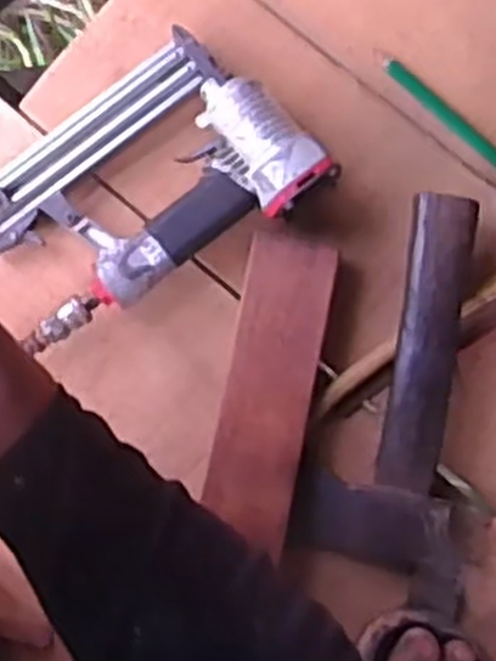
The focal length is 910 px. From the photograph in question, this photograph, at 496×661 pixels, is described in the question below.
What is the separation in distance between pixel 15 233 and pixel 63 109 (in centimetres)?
10.9

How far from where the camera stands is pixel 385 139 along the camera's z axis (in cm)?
71.3

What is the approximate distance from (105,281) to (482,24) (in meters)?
0.373

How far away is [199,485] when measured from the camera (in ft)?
2.179

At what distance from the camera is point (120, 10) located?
0.713 meters

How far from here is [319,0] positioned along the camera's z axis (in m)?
0.722

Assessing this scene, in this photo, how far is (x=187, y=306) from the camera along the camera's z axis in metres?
0.705

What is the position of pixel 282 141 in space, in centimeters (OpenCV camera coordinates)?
(2.5, -13.6, 65.0)

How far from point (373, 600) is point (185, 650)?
1.087 feet

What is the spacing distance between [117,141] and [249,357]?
0.194 m

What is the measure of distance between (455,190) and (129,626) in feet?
1.473

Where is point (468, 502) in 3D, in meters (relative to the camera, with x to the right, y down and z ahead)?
(0.161, 0.125, 0.694)

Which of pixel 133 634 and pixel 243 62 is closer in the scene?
pixel 133 634

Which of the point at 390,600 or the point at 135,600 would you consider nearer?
the point at 135,600

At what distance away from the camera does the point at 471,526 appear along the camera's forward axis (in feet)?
2.276

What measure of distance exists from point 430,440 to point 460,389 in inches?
2.32

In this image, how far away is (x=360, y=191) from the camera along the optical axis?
0.712m

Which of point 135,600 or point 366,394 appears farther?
point 366,394

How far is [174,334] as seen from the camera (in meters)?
0.706

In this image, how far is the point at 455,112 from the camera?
714mm

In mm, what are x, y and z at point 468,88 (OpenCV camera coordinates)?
(176, -194, 728)
